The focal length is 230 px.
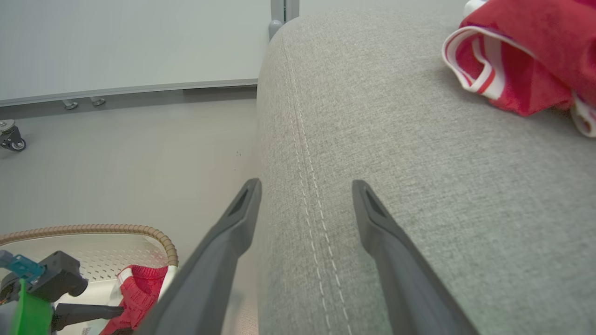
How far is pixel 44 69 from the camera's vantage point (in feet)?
1.90

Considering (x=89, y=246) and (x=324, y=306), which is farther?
(x=89, y=246)

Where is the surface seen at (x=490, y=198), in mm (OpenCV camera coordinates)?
(85, 14, 98)

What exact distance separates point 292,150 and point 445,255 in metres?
0.11

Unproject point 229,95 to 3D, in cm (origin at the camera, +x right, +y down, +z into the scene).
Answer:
(-23.0, -24.2, 77.2)

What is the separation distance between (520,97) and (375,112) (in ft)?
0.26

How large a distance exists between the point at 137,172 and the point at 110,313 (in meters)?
0.37

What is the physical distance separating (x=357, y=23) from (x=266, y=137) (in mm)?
164

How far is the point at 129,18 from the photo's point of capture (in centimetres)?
54.2

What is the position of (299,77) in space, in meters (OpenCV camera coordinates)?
(0.002, -0.081, 0.206)

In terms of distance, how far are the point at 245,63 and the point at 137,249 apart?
21.89 inches

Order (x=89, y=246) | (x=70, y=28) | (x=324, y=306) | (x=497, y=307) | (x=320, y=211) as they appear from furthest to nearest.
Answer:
(x=70, y=28), (x=89, y=246), (x=320, y=211), (x=324, y=306), (x=497, y=307)

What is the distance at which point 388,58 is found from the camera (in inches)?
7.21

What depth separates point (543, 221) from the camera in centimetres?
8.9

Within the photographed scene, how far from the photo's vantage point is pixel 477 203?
0.321 ft

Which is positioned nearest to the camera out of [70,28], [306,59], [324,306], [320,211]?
[324,306]

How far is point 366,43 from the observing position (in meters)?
0.21

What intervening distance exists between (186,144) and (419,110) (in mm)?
607

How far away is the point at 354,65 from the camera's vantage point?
187 millimetres

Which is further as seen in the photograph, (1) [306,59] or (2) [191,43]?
(2) [191,43]

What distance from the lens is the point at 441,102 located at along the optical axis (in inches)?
5.53

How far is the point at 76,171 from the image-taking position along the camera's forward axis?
0.55m

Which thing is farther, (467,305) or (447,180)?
(447,180)
